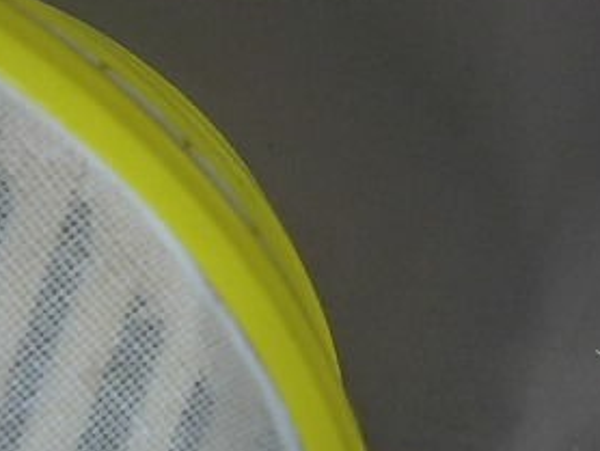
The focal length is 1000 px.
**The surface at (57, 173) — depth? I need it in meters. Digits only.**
0.149

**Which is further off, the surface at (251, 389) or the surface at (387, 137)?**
surface at (387, 137)

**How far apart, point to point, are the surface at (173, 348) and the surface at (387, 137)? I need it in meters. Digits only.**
0.110

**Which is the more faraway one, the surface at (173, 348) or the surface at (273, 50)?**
surface at (273, 50)

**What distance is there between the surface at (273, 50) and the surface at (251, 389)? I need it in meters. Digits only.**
0.110

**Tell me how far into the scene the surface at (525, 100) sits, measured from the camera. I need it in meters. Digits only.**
0.253

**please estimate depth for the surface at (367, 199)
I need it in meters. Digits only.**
0.253

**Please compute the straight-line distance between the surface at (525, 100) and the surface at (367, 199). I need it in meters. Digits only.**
0.047

